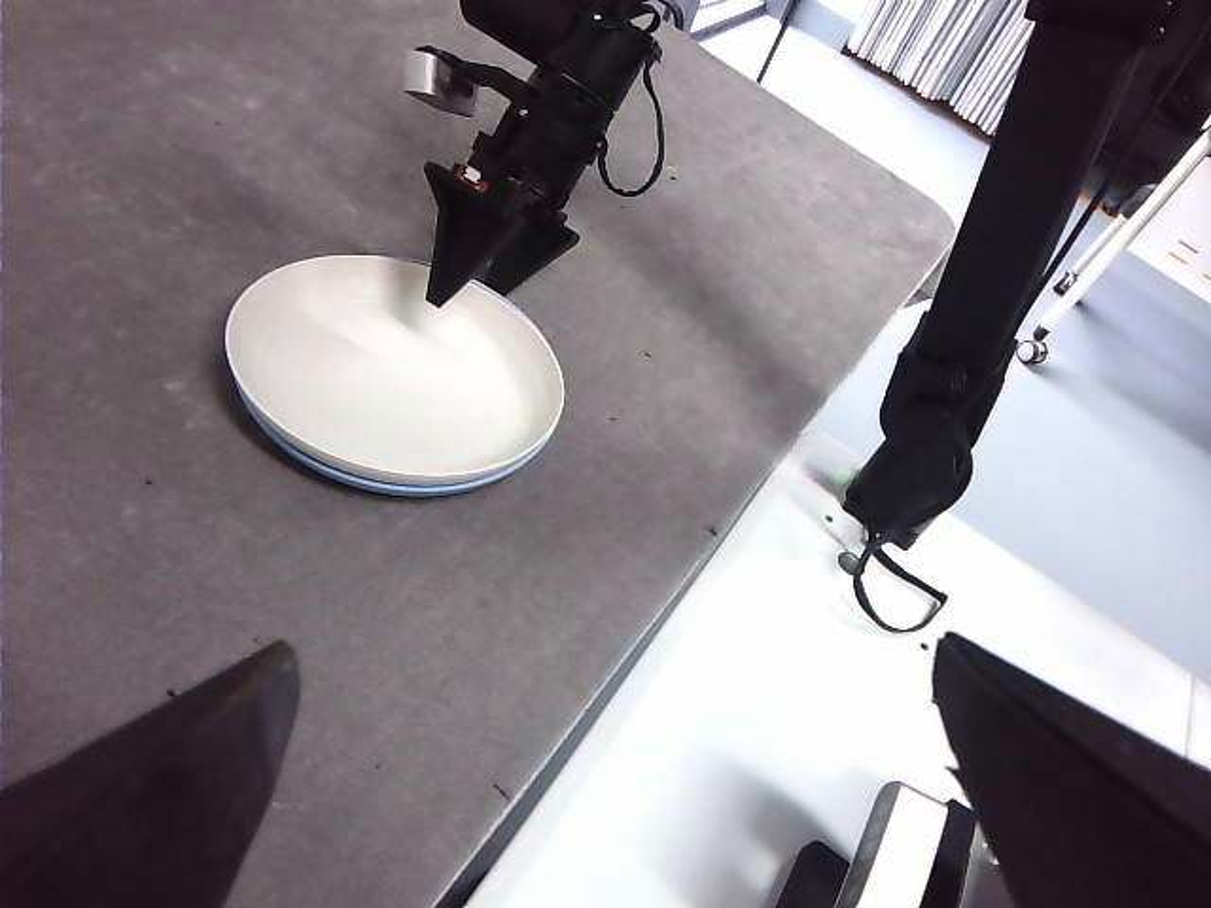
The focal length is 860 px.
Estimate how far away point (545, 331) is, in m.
0.643
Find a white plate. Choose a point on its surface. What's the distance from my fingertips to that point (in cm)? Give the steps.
Where the fingertips would meet: pixel (626, 661), depth ~ 12.3 cm
White plate: pixel (398, 388), depth ~ 54.5 cm
Ahead = object depth - fingertip depth = 54.5 - 12.3 = 42.2 cm
Right of the fingertips ~ -14.2 cm
Down from the fingertips ~ -7.2 cm
Straight-line distance = sqrt(ahead**2 + right**2 + down**2) = sqrt(42.2**2 + (-14.2)**2 + (-7.2)**2) = 45.1 cm
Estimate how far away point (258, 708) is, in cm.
10.9
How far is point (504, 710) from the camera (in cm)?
44.4
